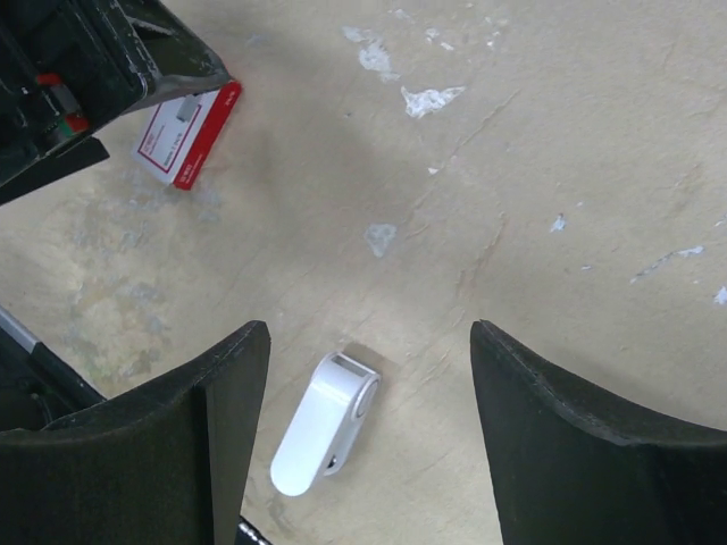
**Question:** What is the projected distance from the fingertips to the box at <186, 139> along the approach direction? Answer in cm. Tell me briefly.
**Answer:** 14.8 cm ahead.

**Question:** What is the projected distance from the fingertips to the little white stapler along the approach direction? Answer in cm. Tell me briefly.
**Answer:** 0.7 cm ahead.

**Question:** Lateral offset, tool tip to the little white stapler? Answer in cm. Tell me briefly.
**Answer:** Around 1.9 cm to the left.

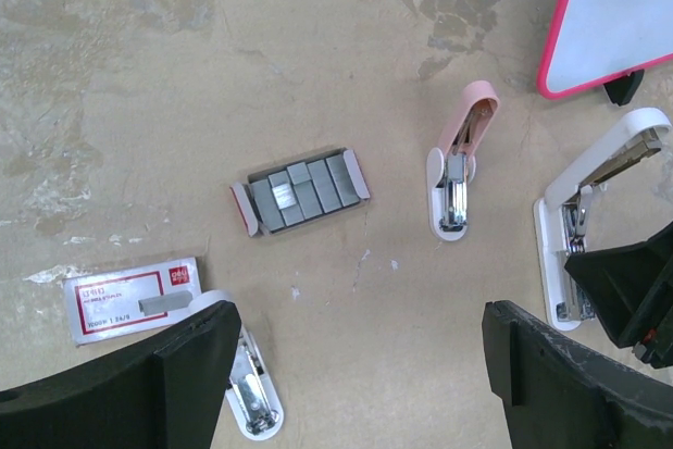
**Question:** What is the projected distance from the fingertips to the red-and-white box sleeve at <131, 299> along the approach direction? Answer in cm. Tell me briefly.
**Answer:** 6.7 cm ahead.

**Question:** What is the projected distance from the fingertips to the pink mini stapler at <455, 169> along the approach direction? Answer in cm. Tell me briefly.
**Answer:** 17.4 cm ahead.

**Question:** Lateral offset, tool tip to the pink mini stapler at <455, 169>? Answer in cm. Tell me briefly.
**Answer:** Around 5.3 cm to the right.

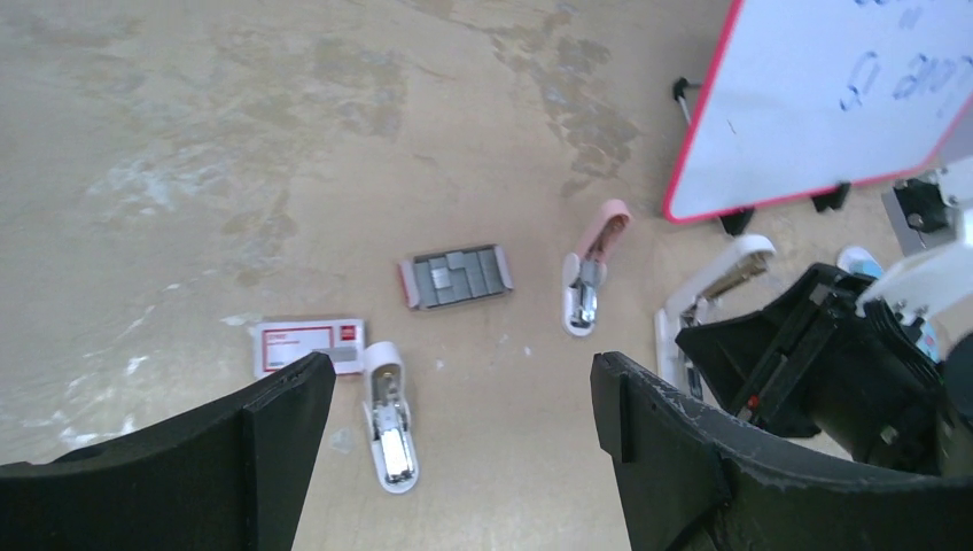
**Question:** What is the projected distance from the fingertips to the pink mini stapler at <588, 270> along the approach direction? Answer in cm. Tell me briefly.
**Answer:** 19.4 cm ahead.

**Question:** What is the projected distance from the fingertips to the small white stapler at <388, 431> along the approach direction? Answer in cm. Tell me briefly.
**Answer:** 6.4 cm ahead.

**Question:** Lateral offset, tool tip to the pink mini stapler at <588, 270>? Answer in cm. Tell me briefly.
**Answer:** Around 8.4 cm to the right.

